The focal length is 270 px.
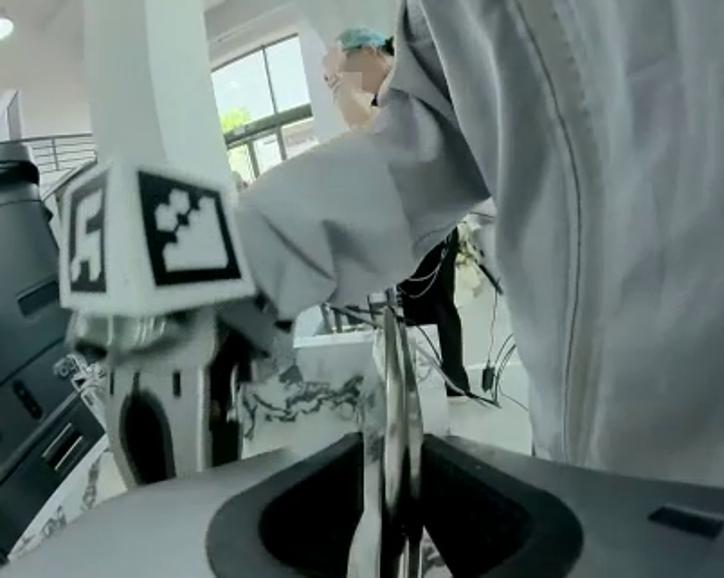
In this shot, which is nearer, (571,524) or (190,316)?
(571,524)

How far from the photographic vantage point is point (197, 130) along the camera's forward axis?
53.6 cm

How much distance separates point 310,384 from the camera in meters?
0.441

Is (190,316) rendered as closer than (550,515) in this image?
No

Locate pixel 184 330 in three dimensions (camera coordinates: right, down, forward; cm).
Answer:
(-8.0, 1.8, 11.1)

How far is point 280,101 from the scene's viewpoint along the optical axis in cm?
427.8

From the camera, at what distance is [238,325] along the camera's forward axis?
12.2 centimetres

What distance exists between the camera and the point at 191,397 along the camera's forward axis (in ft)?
0.351

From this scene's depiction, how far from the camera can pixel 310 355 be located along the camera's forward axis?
417 mm

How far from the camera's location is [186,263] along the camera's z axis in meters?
0.104

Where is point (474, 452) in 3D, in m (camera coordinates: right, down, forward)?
(0.036, 0.054, 0.076)

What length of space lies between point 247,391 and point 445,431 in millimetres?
389

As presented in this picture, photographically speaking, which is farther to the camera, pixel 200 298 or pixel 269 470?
pixel 200 298

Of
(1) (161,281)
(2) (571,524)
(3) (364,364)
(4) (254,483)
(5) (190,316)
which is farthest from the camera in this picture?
(3) (364,364)

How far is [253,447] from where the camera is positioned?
0.438 meters

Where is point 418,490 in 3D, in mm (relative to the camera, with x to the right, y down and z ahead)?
(20, 74, 83)

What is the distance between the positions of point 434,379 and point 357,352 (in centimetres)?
14.4

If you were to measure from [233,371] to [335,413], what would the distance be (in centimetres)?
37.2

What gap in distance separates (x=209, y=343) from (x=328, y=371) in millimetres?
334

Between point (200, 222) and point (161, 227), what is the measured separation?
2.3 cm

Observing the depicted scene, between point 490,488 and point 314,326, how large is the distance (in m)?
1.623

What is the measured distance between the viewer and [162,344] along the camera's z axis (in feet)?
0.367

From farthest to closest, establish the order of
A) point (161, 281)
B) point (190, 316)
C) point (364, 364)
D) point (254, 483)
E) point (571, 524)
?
point (364, 364)
point (190, 316)
point (161, 281)
point (254, 483)
point (571, 524)
